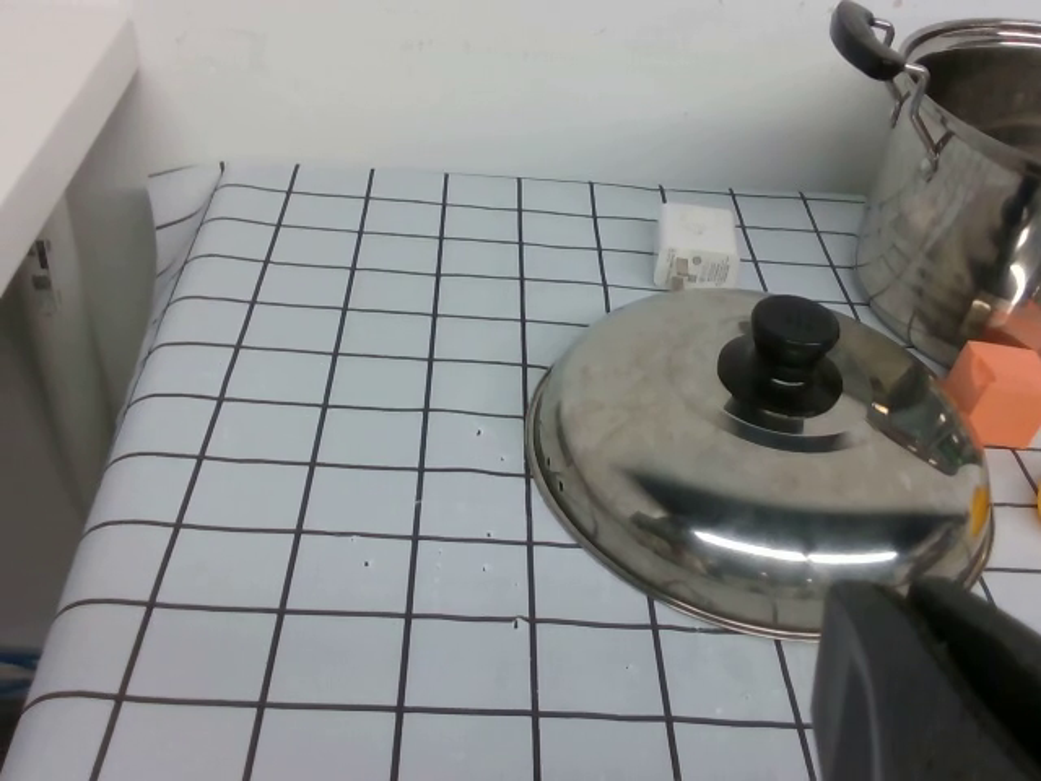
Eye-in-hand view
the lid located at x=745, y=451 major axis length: 8.0 in
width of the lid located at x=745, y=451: 5.6 in
